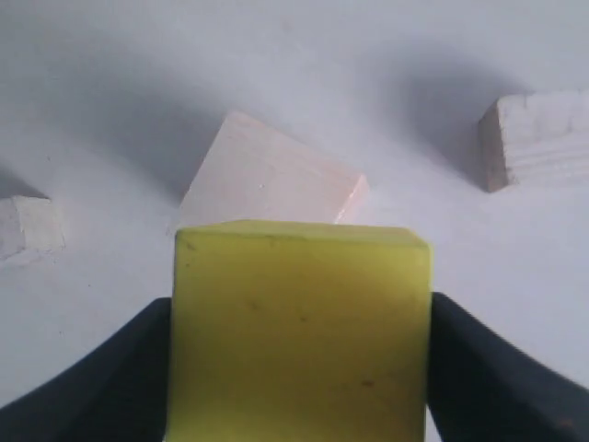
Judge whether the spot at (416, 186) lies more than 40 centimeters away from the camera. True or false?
false

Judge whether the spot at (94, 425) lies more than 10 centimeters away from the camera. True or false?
false

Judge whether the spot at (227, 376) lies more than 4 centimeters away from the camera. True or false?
true

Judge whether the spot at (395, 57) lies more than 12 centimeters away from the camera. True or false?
true

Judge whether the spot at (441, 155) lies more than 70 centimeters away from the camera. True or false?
false

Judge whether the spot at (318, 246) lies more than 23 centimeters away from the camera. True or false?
false

